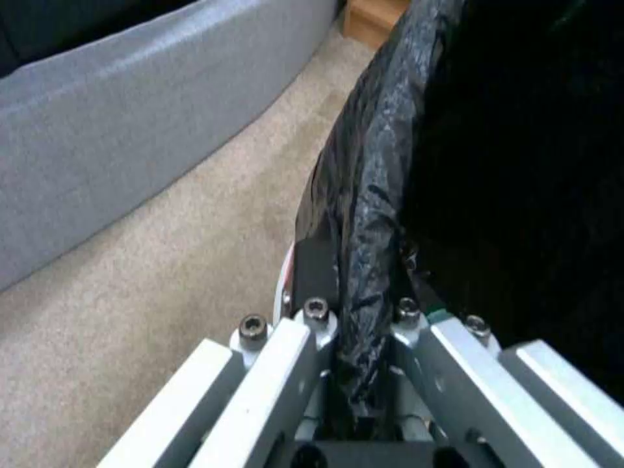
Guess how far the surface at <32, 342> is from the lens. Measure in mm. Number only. 380
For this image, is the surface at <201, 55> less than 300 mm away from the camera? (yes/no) No
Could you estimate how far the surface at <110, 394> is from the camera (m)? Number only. 0.365
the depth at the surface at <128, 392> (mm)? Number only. 370
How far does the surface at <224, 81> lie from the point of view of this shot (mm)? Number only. 519
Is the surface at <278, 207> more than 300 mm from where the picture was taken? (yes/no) Yes
